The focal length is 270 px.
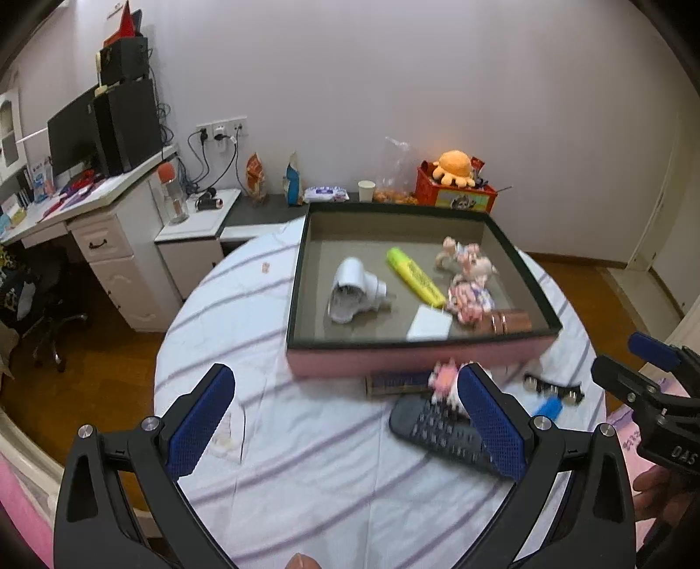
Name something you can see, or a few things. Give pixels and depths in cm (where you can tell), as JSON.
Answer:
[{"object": "paper cup", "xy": [366, 190], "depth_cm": 109.3}, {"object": "white plug", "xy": [354, 288], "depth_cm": 27.2}, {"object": "orange plush", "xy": [455, 168], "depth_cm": 95.7}, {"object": "monitor", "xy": [70, 131]}, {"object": "striped round table", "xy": [306, 459], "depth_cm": 18.4}]

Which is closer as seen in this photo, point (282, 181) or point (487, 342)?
point (487, 342)

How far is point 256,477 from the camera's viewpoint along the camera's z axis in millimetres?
168

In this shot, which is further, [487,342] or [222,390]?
[487,342]

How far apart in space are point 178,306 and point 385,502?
1.233 metres

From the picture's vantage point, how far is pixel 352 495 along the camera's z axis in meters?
0.163

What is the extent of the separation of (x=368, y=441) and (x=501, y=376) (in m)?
0.155

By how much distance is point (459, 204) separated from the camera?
102.3 centimetres

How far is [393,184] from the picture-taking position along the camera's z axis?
1100mm

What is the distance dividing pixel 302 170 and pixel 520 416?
122.7 cm

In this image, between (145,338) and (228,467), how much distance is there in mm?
1238

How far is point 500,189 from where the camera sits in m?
1.195

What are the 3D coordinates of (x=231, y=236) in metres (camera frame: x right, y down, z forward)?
(-0.420, -0.193, 0.940)

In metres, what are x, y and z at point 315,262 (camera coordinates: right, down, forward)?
(-0.037, -0.033, 0.351)

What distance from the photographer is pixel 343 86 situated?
34.25 inches

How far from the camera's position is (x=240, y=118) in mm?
928

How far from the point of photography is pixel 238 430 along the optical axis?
0.196 metres

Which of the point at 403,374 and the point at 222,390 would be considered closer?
the point at 222,390
